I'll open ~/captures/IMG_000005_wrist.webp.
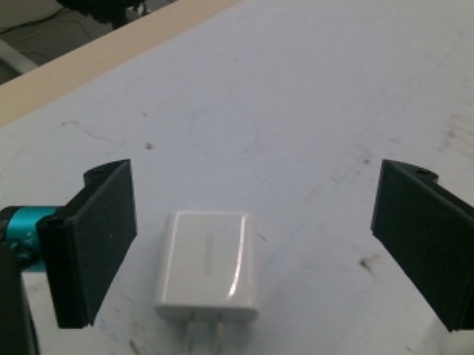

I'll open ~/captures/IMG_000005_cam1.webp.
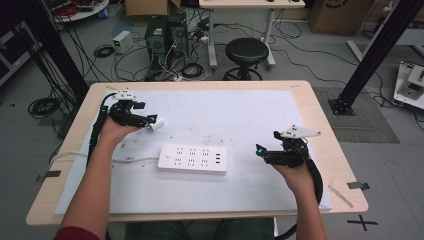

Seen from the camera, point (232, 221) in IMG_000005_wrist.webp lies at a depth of 6.6 inches.
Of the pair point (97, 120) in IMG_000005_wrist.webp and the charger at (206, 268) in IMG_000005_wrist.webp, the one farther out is point (97, 120) in IMG_000005_wrist.webp.
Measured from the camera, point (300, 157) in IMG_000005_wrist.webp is 9.1 inches away.
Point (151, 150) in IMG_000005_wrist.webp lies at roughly 9.1 inches from the camera.
